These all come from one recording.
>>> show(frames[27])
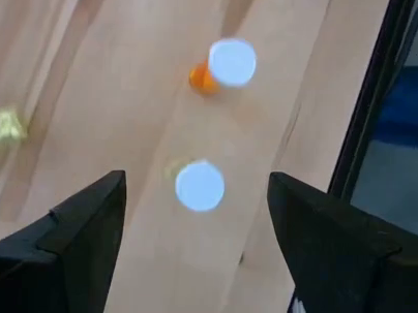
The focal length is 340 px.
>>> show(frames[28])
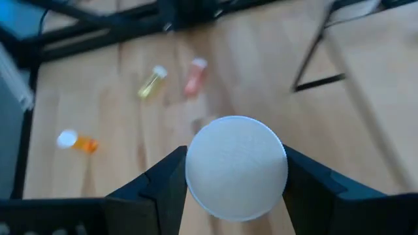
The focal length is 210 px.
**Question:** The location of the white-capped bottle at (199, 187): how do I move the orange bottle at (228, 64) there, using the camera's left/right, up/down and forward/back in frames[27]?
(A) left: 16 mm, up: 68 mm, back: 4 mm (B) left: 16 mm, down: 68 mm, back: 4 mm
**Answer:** (B) left: 16 mm, down: 68 mm, back: 4 mm

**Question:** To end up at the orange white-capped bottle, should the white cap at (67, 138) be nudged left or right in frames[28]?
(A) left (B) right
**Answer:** (B) right

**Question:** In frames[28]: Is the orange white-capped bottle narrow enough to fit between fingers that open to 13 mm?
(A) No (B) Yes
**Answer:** (A) No

